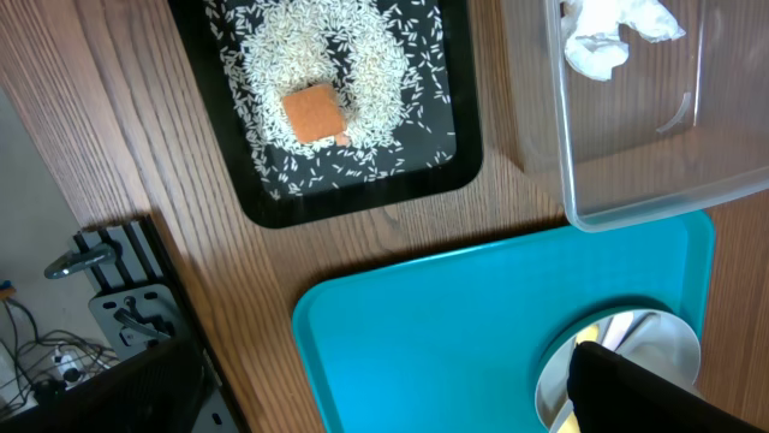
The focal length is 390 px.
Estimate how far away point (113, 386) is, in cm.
6.7
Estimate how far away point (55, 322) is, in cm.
122.9
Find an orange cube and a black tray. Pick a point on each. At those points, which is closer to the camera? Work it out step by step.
Orange cube: at (310, 106), depth ≈ 28.2 cm
Black tray: at (276, 214), depth ≈ 32.5 cm
Depths: 28.2 < 32.5
Closer to the camera: orange cube
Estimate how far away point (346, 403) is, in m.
0.416
